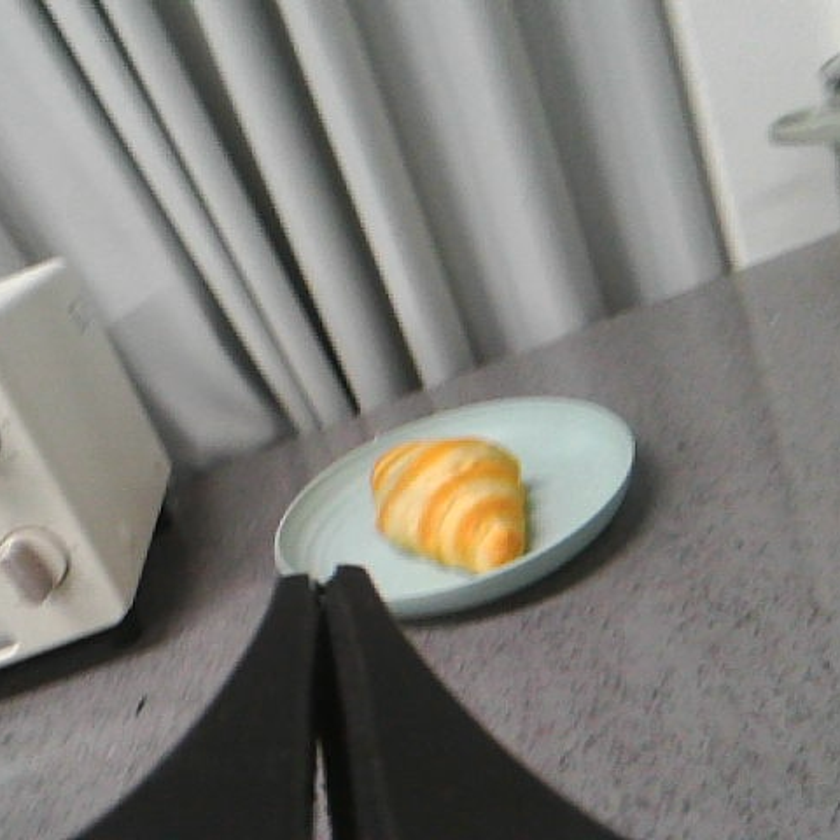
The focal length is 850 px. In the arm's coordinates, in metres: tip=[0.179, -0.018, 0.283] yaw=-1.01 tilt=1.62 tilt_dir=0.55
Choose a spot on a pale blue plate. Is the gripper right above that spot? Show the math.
Pale blue plate: at (581, 459)
Spot straight below the gripper: below the picture
Offset right in the picture ≈ 0.090 m
Offset up in the picture ≈ 0.344 m
Picture right, in the arm's axes = (cos(yaw), sin(yaw)) = (cos(-1.01), sin(-1.01)) = (0.532, -0.847)
Picture up, in the arm's axes = (-sin(yaw), cos(yaw)) = (0.847, 0.532)
Move = offset right × picture right + offset up × picture up = 0.090 × (0.532, -0.847) + 0.344 × (0.847, 0.532) = (0.339, 0.107) m
Goal = tip + move = (0.179, -0.018) + (0.339, 0.107) = (0.518, 0.089) m
Length of the move = √(0.339² + 0.107²) = 0.355 m
Lined up (within 0.02 m)? 0.355 ≥ 0.02, so no
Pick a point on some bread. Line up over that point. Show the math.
Bread: at (452, 503)
Spot straight below the gripper: below the picture
Offset right in the picture ≈ 0.015 m
Offset up in the picture ≈ 0.289 m
Picture right, in the arm's axes = (cos(yaw), sin(yaw)) = (cos(-1.01), sin(-1.01)) = (0.532, -0.847)
Picture up, in the arm's axes = (-sin(yaw), cos(yaw)) = (0.847, 0.532)
Move = offset right × picture right + offset up × picture up = 0.015 × (0.532, -0.847) + 0.289 × (0.847, 0.532) = (0.253, 0.141) m
Goal = tip + move = (0.179, -0.018) + (0.253, 0.141) = (0.432, 0.123) m
Length of the move = √(0.253² + 0.141²) = 0.290 m
Lined up already (within 0.02 m)? 0.290 ≥ 0.02, so no
